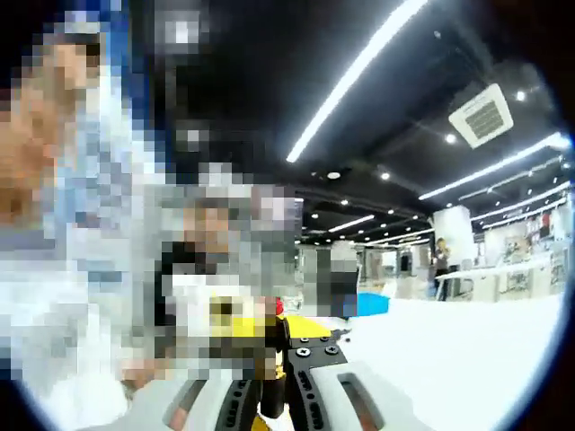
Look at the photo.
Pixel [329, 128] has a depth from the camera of 234.1 centimetres.
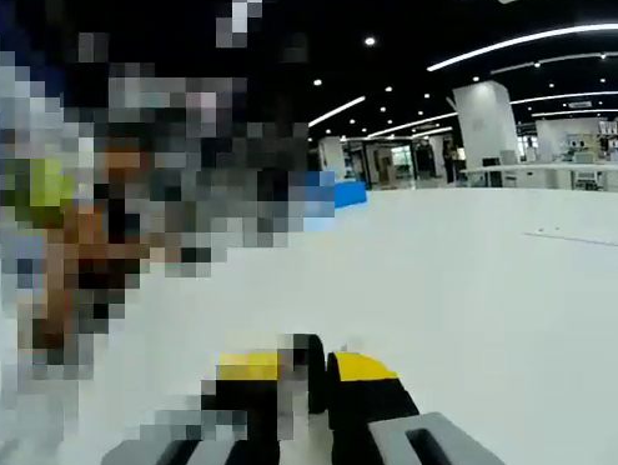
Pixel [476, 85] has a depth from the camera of 449.5 centimetres.
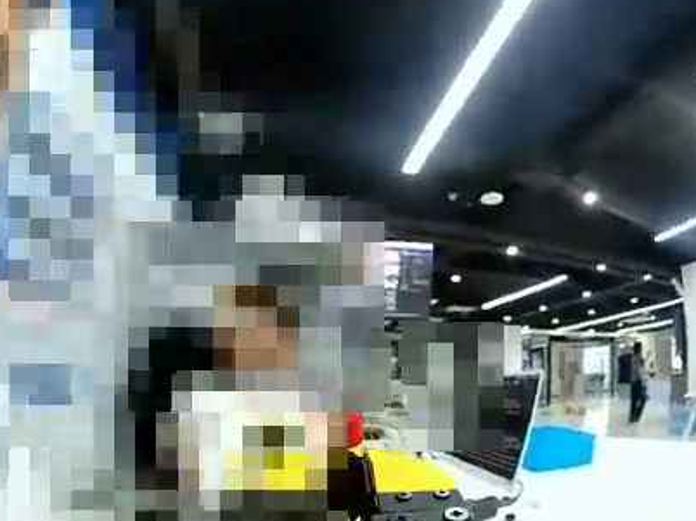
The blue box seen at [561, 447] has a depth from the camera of 74.9 centimetres.
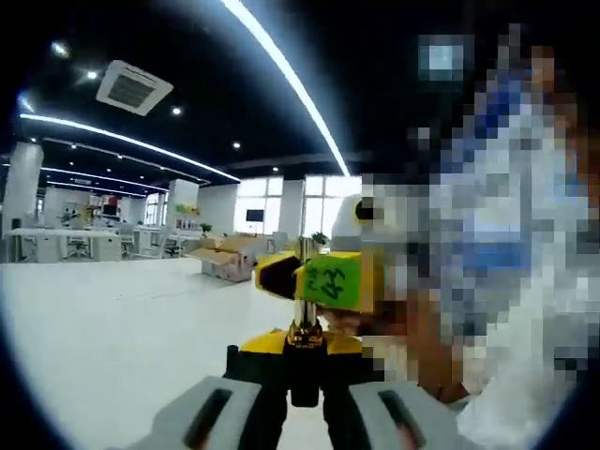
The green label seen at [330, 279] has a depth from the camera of 7.7 centimetres.
